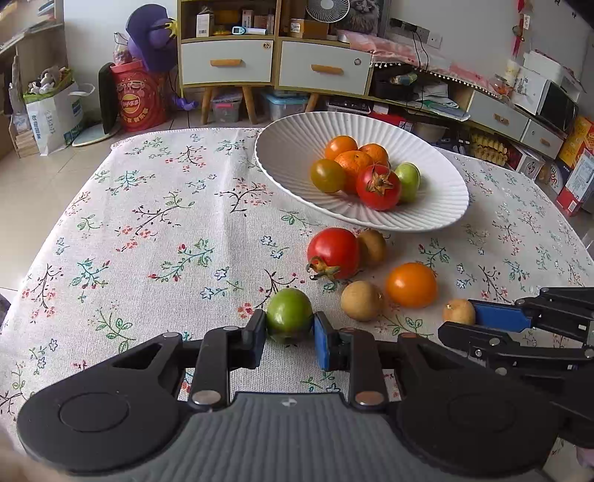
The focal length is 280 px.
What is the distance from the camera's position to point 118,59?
0.825 metres

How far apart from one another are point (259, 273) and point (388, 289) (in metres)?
0.092

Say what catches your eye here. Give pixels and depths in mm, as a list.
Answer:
- green tomato [290, 315]: 143 mm
- tabletop [149, 237]: 208 mm

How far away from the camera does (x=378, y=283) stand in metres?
0.198

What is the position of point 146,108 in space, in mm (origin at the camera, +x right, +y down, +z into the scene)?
(-636, -650, 997)

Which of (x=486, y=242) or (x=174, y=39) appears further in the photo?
(x=174, y=39)

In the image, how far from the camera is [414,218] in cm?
20.4

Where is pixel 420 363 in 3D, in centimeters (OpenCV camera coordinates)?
(4.0, 3.4, 7.3)

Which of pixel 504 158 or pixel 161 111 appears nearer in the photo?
pixel 161 111

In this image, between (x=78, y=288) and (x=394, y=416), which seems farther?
(x=78, y=288)

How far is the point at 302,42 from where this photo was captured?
0.818 metres

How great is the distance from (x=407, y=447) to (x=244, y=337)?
0.261 ft

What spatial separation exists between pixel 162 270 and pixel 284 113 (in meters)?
1.100

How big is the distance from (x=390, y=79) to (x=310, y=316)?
3.806 feet

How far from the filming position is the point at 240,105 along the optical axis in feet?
3.575

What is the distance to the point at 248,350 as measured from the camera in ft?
0.341

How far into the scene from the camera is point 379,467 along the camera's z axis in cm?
3.8

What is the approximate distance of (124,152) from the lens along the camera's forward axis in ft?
0.982
